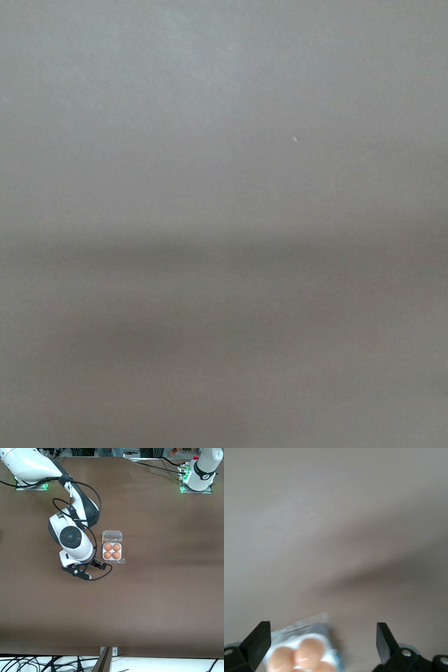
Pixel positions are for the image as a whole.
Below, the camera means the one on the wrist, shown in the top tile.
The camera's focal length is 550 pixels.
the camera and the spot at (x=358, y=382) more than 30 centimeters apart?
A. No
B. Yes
B
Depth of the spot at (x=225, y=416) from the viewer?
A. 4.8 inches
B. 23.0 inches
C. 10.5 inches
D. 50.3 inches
B
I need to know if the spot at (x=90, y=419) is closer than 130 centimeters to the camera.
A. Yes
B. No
A
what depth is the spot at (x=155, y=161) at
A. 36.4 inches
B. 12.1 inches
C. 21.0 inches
C
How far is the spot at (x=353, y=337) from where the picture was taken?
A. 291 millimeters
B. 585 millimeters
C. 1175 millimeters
B
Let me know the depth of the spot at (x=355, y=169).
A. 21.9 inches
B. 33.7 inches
A
